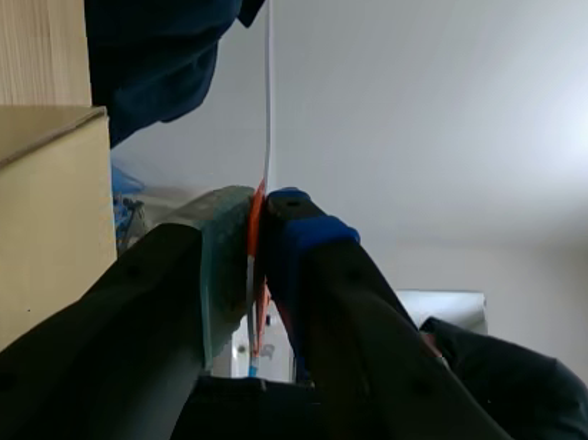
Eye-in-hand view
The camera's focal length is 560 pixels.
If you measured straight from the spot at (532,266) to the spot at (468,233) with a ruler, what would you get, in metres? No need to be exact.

About 0.4m

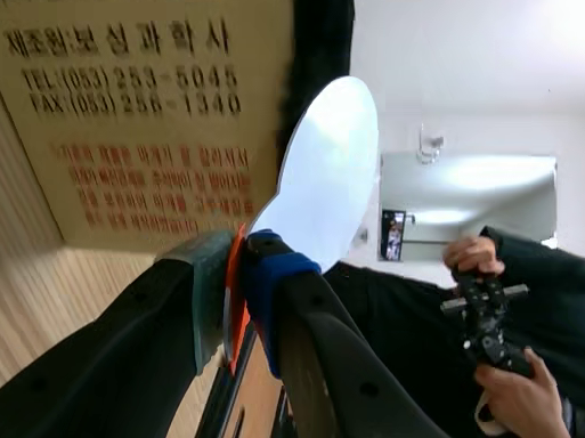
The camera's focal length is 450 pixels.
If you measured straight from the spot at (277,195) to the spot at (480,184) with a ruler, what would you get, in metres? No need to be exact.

About 2.7m

